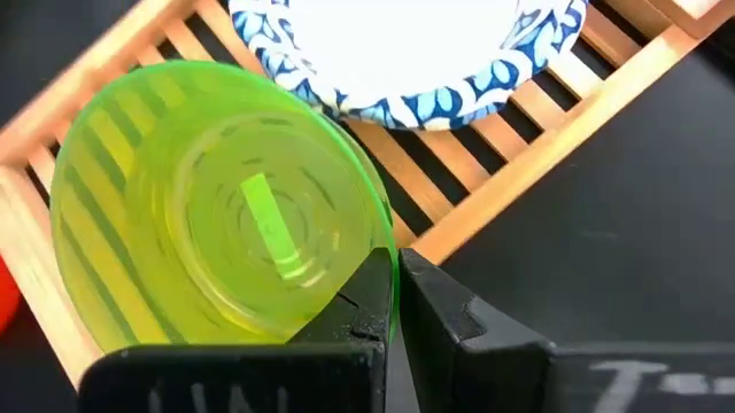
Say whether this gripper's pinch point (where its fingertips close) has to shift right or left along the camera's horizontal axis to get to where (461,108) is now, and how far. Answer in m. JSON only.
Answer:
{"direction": "right", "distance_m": 0.029}

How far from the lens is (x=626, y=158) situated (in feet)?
0.629

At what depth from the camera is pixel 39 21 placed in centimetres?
29.0

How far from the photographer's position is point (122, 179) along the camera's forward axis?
5.10 inches

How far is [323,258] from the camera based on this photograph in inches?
5.27

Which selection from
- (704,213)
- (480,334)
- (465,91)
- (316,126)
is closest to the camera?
(480,334)

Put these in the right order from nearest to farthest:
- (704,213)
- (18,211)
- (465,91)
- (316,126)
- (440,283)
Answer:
(440,283)
(316,126)
(465,91)
(704,213)
(18,211)

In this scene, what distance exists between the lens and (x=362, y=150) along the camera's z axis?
0.716 ft

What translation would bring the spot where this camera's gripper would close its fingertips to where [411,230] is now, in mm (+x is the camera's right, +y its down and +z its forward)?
(14, -6, 100)

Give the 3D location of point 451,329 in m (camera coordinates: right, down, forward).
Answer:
(0.014, 0.020, 0.063)

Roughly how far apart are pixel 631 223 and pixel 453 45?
12.9 centimetres

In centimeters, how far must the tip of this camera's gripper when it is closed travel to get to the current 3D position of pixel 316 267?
3.9

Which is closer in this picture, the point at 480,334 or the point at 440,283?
the point at 480,334

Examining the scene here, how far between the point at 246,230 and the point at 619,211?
18.1cm

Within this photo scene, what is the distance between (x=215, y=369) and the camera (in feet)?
0.114

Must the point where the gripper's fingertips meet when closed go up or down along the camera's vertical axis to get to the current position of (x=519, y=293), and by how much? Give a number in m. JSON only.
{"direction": "down", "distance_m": 0.026}

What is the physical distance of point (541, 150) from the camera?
19.0 cm

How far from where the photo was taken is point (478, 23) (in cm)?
19.5

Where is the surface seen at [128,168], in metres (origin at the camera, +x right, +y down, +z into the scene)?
(-0.083, -0.014, 0.129)

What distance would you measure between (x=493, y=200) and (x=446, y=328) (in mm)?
132

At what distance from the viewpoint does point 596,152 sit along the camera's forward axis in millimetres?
195

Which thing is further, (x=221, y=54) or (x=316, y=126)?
(x=221, y=54)

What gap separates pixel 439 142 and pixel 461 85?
0.055 meters

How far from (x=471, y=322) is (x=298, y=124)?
0.275 ft

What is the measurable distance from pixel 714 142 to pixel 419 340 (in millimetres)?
202

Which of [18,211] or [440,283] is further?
[18,211]

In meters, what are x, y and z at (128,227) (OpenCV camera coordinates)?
(-0.086, 0.007, 0.134)
